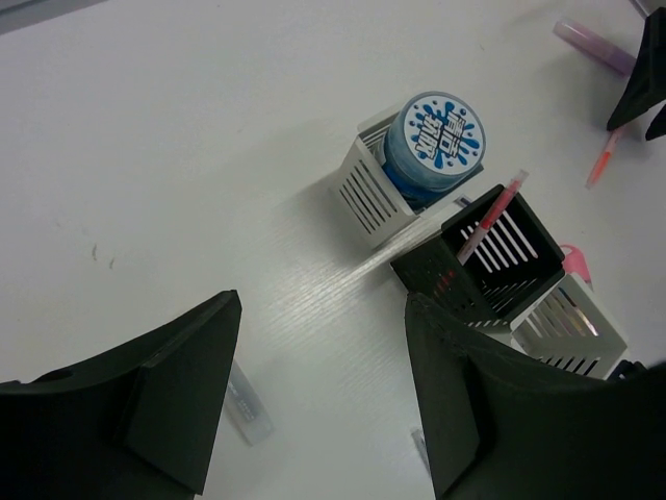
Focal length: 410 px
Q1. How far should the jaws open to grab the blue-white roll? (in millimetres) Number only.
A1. 74

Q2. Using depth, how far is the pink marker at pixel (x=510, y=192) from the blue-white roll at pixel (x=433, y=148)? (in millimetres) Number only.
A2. 84

